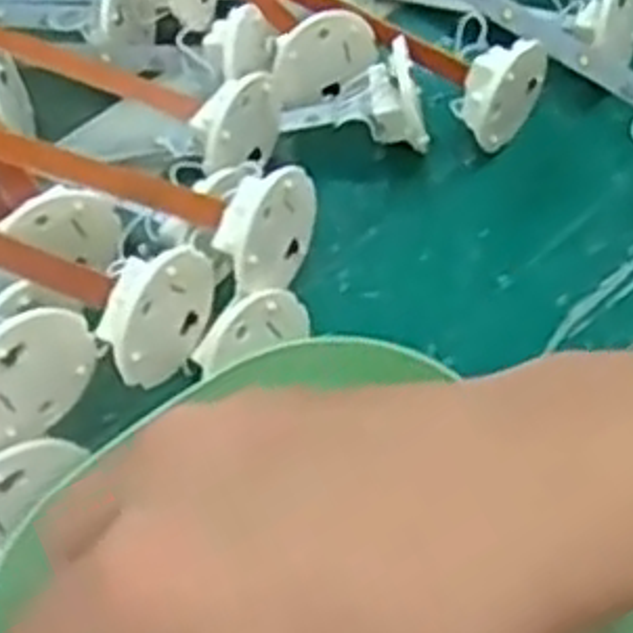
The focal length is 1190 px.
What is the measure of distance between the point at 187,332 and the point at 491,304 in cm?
9.6

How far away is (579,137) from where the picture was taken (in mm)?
400

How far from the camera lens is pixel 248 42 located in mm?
396

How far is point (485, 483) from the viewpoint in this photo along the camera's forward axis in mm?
230

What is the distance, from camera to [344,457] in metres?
0.238

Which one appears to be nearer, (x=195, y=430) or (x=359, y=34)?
(x=195, y=430)

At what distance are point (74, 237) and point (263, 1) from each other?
0.429ft

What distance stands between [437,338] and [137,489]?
0.139 m

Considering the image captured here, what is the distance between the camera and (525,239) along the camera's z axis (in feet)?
1.242

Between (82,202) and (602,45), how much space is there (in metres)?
0.178

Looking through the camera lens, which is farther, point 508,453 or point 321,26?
point 321,26

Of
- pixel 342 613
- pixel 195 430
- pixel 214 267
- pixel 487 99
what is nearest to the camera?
pixel 342 613

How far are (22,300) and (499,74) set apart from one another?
16.1 cm

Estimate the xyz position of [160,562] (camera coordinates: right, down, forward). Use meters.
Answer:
(-0.029, 0.046, 0.230)

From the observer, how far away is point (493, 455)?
0.234 m

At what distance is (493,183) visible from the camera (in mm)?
393

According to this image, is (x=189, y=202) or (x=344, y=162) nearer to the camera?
(x=189, y=202)

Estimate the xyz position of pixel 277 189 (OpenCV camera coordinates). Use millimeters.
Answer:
(-11, -35, 328)

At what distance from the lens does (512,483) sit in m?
0.230

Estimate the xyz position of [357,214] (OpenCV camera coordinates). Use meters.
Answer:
(0.014, -0.034, 0.392)

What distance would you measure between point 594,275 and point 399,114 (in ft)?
0.266

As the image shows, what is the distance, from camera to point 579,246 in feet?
1.228

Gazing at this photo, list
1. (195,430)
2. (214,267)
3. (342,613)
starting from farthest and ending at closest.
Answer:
(214,267)
(195,430)
(342,613)
